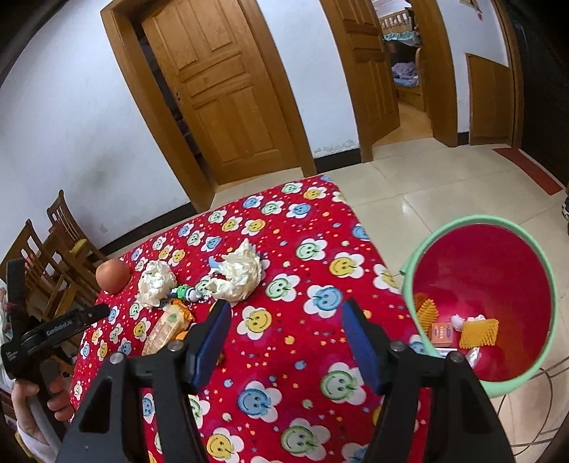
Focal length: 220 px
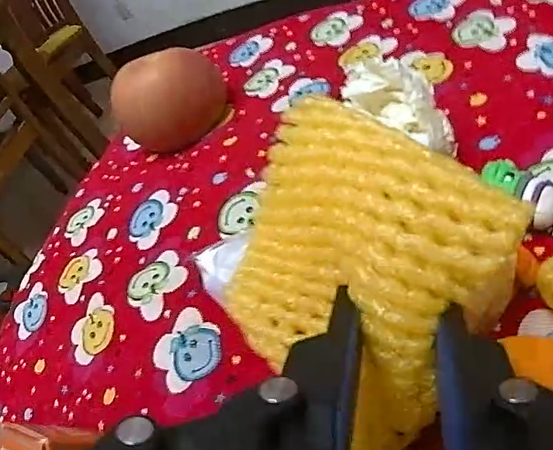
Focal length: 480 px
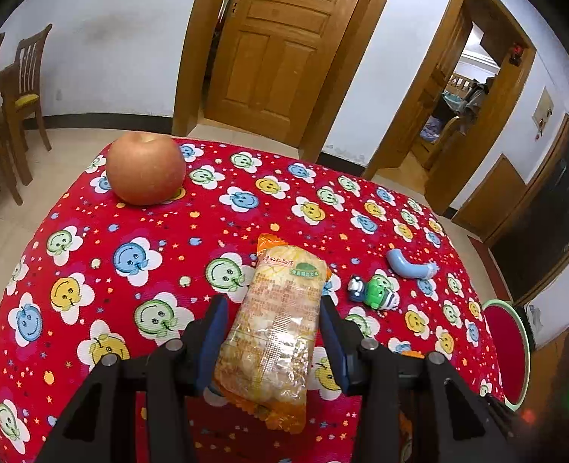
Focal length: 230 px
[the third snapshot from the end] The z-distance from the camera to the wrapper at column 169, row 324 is 0.22 meters.
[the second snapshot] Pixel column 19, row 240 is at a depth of 1.75 meters.
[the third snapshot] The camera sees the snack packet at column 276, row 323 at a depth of 0.10 meters.
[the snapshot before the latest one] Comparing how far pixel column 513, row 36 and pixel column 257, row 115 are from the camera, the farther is pixel column 257, row 115.
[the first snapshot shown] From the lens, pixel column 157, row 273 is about 0.26 meters away.
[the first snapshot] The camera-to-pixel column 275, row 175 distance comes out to 1.66 meters.
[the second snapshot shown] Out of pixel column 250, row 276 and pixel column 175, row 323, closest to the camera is pixel column 250, row 276.
